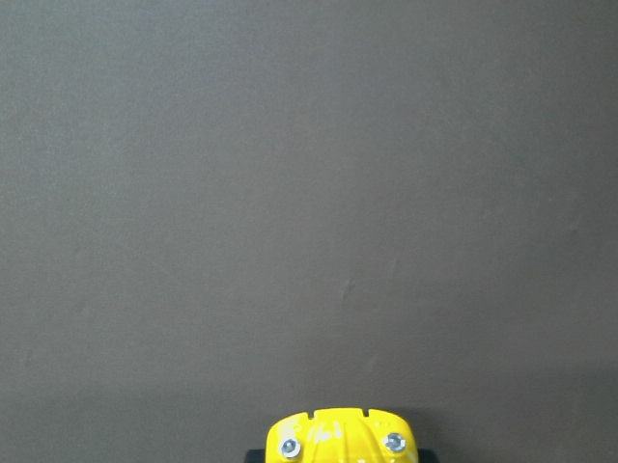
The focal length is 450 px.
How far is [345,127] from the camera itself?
0.18m

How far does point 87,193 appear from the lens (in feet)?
0.58

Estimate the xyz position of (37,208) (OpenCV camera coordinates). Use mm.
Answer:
(-108, -10, 177)

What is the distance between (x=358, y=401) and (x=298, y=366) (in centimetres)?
2.7

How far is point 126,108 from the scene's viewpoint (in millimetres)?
179

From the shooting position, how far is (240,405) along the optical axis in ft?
0.57

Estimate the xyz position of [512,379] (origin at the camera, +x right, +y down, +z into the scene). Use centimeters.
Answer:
(8.0, 5.7, 17.6)

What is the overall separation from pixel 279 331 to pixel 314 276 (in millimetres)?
25

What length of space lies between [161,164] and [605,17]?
191 mm

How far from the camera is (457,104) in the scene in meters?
0.18

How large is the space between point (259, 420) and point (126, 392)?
0.05m

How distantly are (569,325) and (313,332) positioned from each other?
0.10 m

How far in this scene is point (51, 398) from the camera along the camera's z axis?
174 mm

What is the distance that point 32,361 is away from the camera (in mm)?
174

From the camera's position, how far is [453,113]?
0.593 ft

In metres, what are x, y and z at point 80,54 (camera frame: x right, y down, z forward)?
(-0.092, -0.072, 0.180)

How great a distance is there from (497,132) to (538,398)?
107mm

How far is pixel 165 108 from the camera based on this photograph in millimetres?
180
